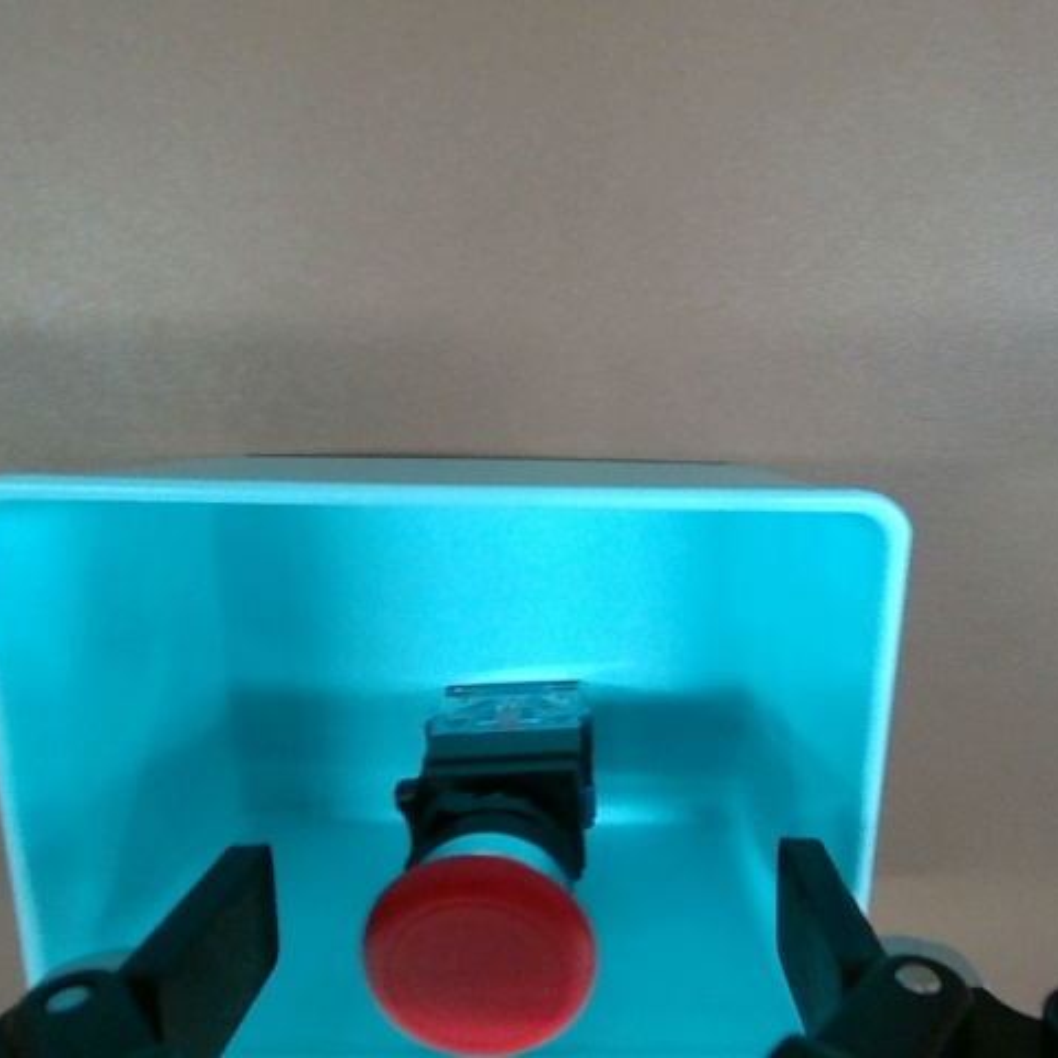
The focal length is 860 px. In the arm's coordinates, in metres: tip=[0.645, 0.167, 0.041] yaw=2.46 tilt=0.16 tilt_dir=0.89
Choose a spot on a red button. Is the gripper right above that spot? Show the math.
Red button: pixel (483, 964)
Spot straight below the gripper: (530, 861)
Gap right in the picture ~ -0.006 m
Gap up in the picture ~ -0.001 m
Picture right, in the arm's axes = (cos(yaw), sin(yaw)) = (cos(2.46), sin(2.46)) = (-0.777, 0.630)
Picture up, in the arm's axes = (-sin(yaw), cos(yaw)) = (-0.630, -0.777)
Move = gap right * picture right + gap up * picture up = -0.006 * (-0.777, 0.630) + (-0.001) * (-0.630, -0.777) = (0.005, -0.003) m
Goal = tip + move = (0.645, 0.167) + (0.005, -0.003) = (0.650, 0.164) m
Length of the move = sqrt(0.005**2 + (-0.003)**2) = 0.006 m
Lined up (within 0.02 m)? 0.006 < 0.02, so yes
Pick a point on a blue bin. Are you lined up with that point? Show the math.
Blue bin: pixel (867, 662)
Spot straight below the gripper: (530, 861)
Gap right in the picture ~ 0.059 m
Gap up in the picture ~ 0.045 m
Picture right, in the arm's axes = (cos(yaw), sin(yaw)) = (cos(2.46), sin(2.46)) = (-0.777, 0.630)
Picture up, in the arm's axes = (-sin(yaw), cos(yaw)) = (-0.630, -0.777)
Move = gap right * picture right + gap up * picture up = 0.059 * (-0.777, 0.630) + 0.045 * (-0.630, -0.777) = (-0.074, 0.002) m
Goal = tip + move = (0.645, 0.167) + (-0.074, 0.002) = (0.571, 0.169) m
Length of the move = sqrt((-0.074)**2 + 0.002**2) = 0.074 m
Lined up (within 0.02 m)? 0.074 >= 0.02, so no
